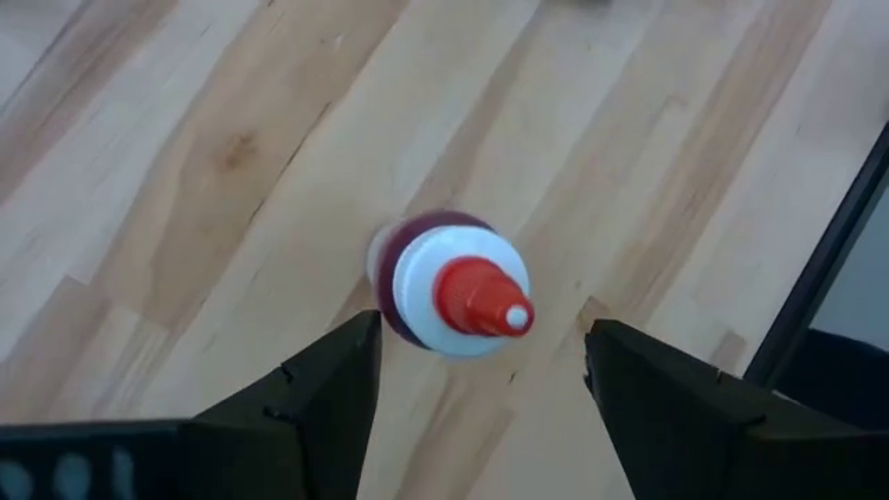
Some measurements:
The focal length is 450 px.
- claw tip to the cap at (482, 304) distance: 3.3 centimetres
